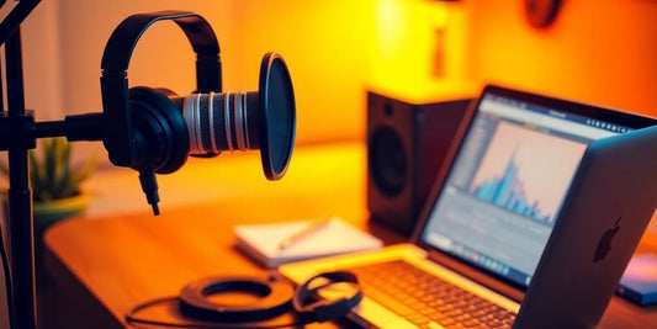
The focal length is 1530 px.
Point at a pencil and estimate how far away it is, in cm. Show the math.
Location: (302, 233)
Opposite edges: (279, 248), (329, 219)
Size in pixels = sqrt((329 - 279)^2 + (248 - 219)^2) = 58 px
Physical size ≈ 8.5 cm
Depth = focal length * physical size / size in pixels = 1530 * 8.5 / 58 = 224.2 cm
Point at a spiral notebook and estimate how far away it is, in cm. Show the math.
Location: (303, 245)
Opposite edges: (238, 243), (379, 239)
Size in pixels = sqrt((379 - 238)^2 + (243 - 239)^2) = 141 px
Physical size ≈ 20.4 cm
Depth = focal length * physical size / size in pixels = 1530 * 20.4 / 141 = 221.4 cm
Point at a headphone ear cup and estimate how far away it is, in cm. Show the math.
Location: (158, 131)
Opposite edges: (147, 88), (168, 173)
Size in pixels = sqrt((168 - 147)^2 + (173 - 88)^2) = 88 px
Physical size ≈ 9.3 cm
Depth = focal length * physical size / size in pixels = 1530 * 9.3 / 88 = 161.7 cm
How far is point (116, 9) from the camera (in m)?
2.68
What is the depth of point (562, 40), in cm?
240.7
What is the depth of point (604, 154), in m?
1.67
